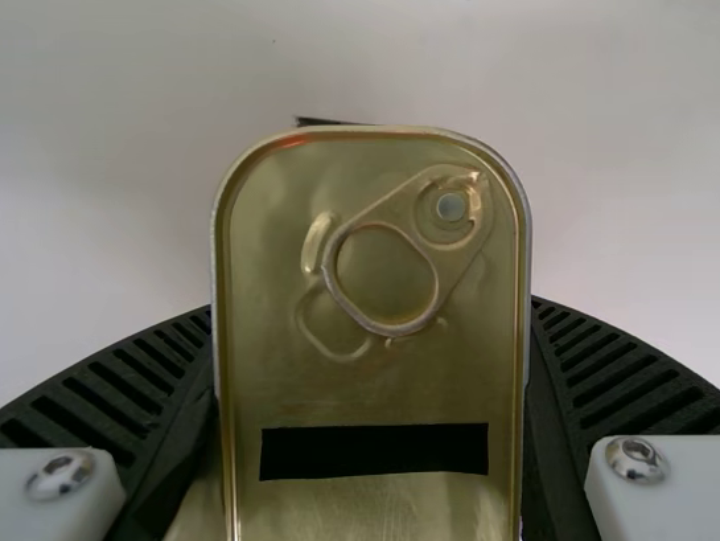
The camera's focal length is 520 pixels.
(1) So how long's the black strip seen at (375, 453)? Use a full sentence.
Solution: Judging from the image, the black strip seen at (375, 453) is about 41 millimetres long.
